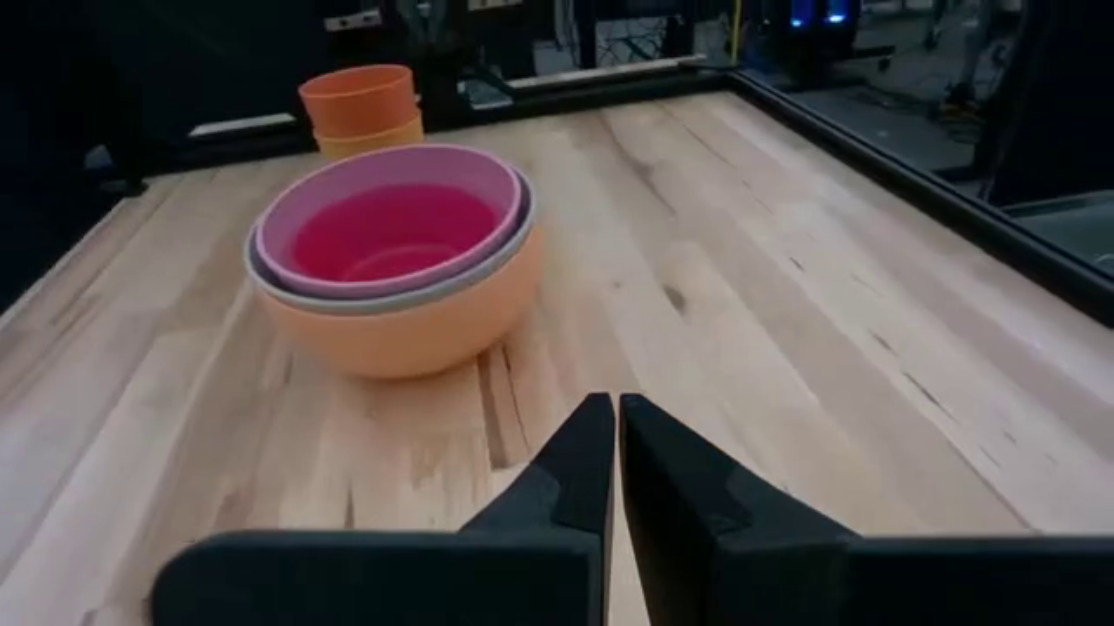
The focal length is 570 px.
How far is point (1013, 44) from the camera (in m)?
1.94
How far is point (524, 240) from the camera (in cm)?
30.9
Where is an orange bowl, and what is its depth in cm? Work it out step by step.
Pixel: (408, 341)
Opposite edges: (297, 340), (537, 288)
Size in pixels = √((537 - 297)² + (340 - 288)²) = 246 px
Actual size ≈ 13.5 cm
Distance from the camera = focal length · actual size / size in pixels = 570 · 13.5 / 246 = 31.3 cm
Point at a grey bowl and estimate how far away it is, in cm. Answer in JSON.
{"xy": [408, 298], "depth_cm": 27.2}
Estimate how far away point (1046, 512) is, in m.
0.24
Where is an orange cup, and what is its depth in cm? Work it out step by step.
Pixel: (357, 98)
Opposite edges: (308, 112), (412, 91)
Size in pixels = √((412 - 308)² + (112 - 91)²) = 106 px
Actual size ≈ 7.3 cm
Distance from the camera = focal length · actual size / size in pixels = 570 · 7.3 / 106 = 39.3 cm
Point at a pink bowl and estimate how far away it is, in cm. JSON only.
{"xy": [395, 216], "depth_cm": 38.4}
